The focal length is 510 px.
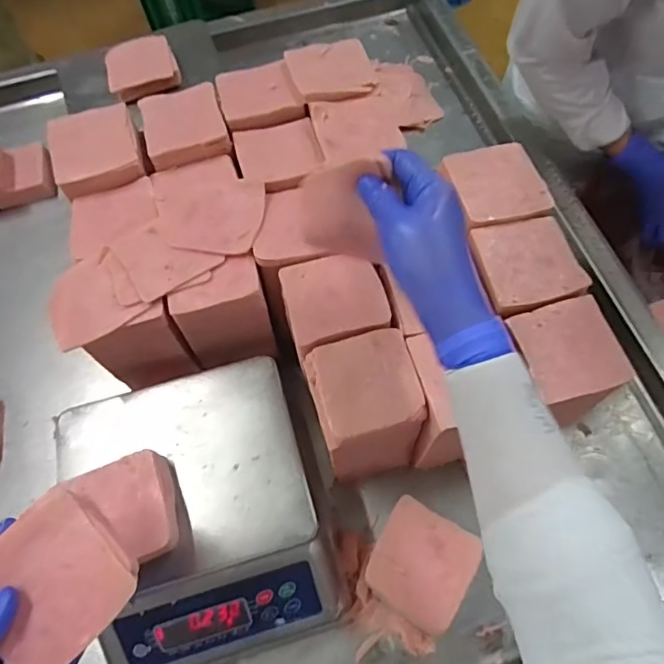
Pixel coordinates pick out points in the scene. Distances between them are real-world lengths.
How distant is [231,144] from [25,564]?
0.434m

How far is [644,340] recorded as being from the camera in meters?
0.610

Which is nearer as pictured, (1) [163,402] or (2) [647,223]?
(1) [163,402]

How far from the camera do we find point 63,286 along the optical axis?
0.495m

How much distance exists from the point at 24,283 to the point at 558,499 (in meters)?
0.744

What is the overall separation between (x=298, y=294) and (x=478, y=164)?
0.782 ft

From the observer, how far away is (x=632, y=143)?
685mm

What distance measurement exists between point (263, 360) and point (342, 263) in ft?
0.428

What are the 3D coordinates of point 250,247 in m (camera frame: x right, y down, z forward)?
(-0.080, -0.083, 0.501)

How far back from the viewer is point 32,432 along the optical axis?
2.121ft

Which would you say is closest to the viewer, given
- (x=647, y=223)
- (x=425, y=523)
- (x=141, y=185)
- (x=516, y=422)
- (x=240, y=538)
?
(x=516, y=422)

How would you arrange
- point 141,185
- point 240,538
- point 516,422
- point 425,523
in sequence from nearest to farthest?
point 516,422 < point 240,538 < point 425,523 < point 141,185

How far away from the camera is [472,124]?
82.0 centimetres

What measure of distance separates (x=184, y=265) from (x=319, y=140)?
0.661 ft

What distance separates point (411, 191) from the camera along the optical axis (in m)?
0.361

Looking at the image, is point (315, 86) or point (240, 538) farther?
point (315, 86)

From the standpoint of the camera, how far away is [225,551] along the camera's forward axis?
0.451 meters

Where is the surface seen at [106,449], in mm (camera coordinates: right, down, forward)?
(-215, 112, 490)

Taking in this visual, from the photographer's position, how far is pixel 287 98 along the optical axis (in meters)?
0.583

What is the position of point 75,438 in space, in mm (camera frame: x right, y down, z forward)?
(-248, 103, 496)

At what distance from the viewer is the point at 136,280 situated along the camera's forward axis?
0.489m

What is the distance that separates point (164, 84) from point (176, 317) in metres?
0.390

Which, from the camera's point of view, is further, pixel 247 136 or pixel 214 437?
pixel 247 136
